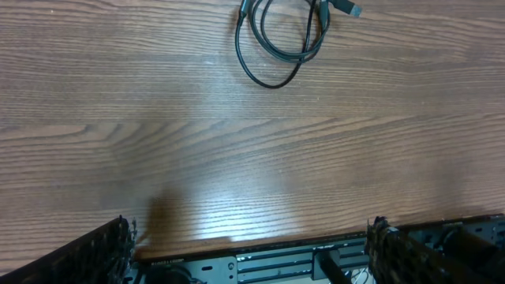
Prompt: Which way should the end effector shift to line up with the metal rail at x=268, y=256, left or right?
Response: Right

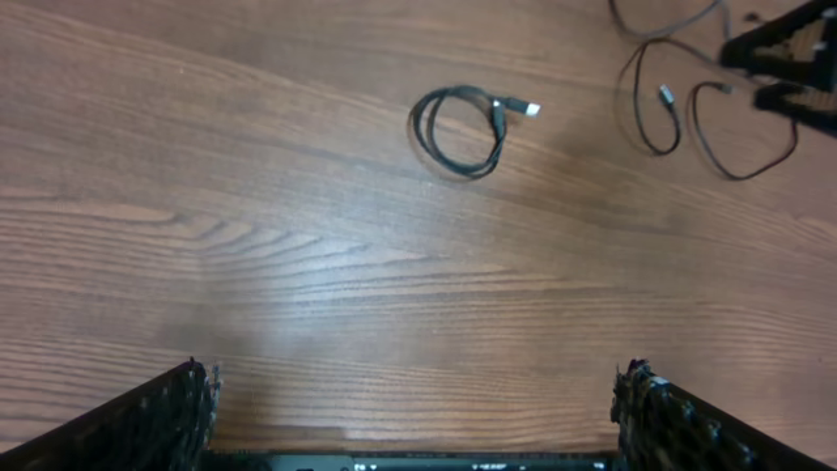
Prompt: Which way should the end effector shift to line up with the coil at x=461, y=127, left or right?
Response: Right

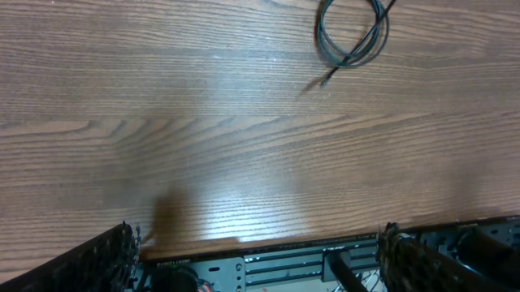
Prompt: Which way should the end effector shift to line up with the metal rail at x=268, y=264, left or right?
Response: Right

